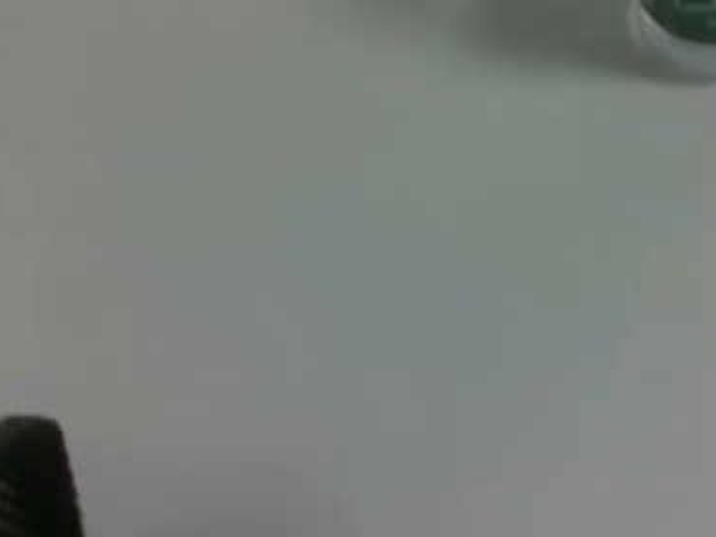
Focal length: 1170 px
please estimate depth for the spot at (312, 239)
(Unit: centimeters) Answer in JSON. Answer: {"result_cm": 39.1}
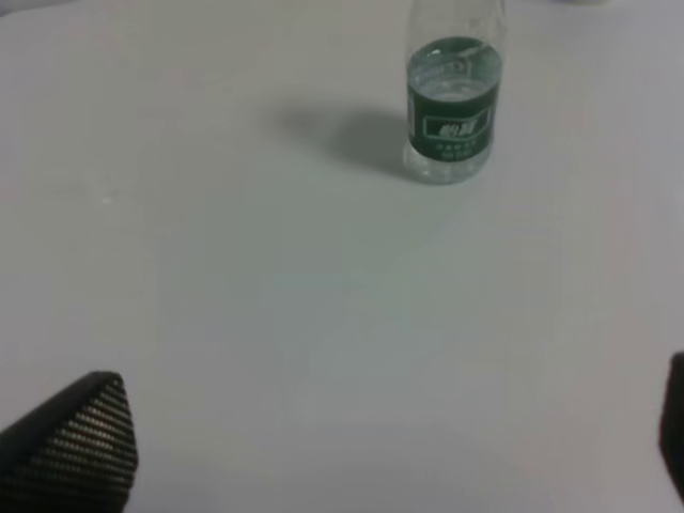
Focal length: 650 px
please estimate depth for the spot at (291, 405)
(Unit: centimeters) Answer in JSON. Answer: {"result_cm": 36.3}
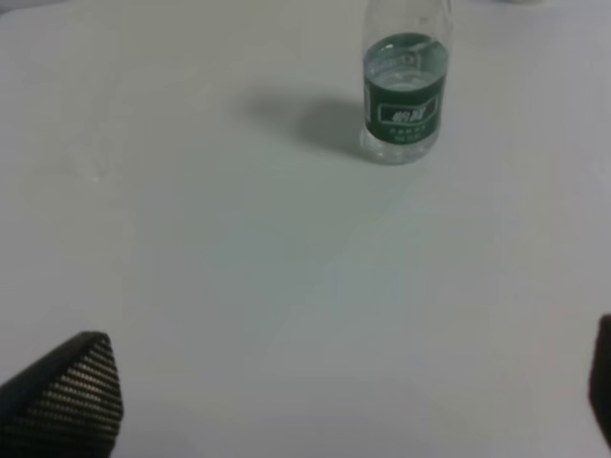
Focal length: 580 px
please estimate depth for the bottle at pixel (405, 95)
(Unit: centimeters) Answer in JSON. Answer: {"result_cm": 39.3}
